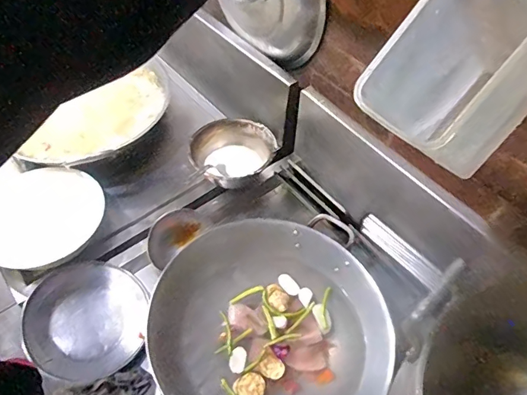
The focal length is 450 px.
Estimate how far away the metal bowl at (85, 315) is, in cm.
75.9
